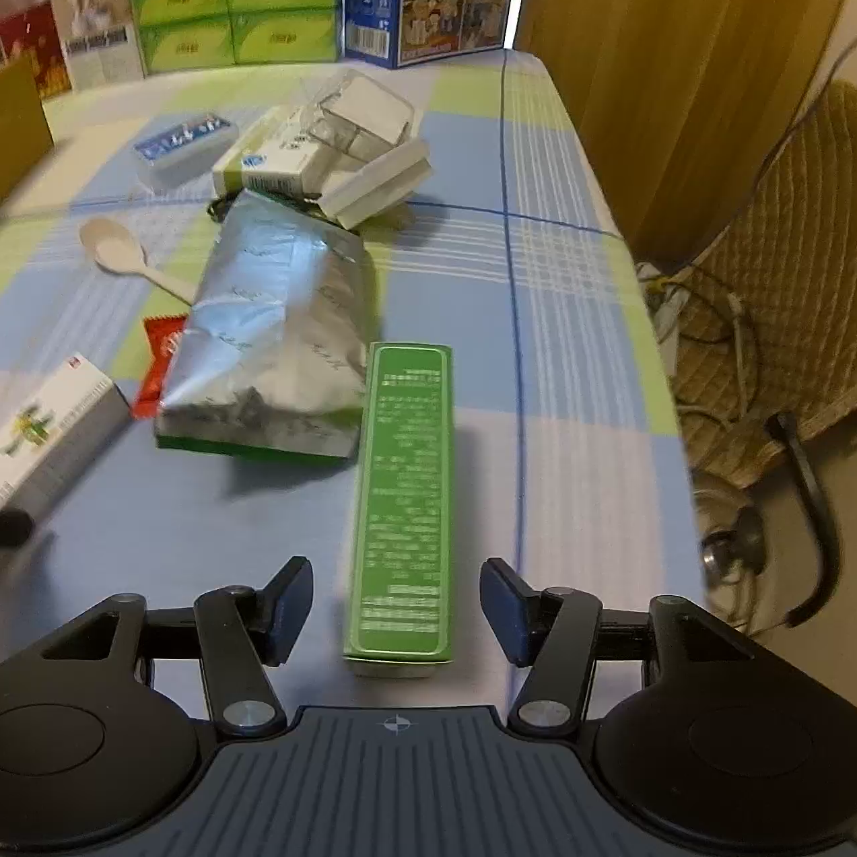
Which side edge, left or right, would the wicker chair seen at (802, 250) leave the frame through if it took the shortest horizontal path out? right
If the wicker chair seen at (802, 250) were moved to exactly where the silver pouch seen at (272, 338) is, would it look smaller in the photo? no
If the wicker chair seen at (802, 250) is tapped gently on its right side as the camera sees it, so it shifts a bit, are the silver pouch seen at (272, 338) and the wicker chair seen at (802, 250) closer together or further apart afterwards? closer together
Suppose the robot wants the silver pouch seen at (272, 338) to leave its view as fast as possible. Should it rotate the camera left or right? right
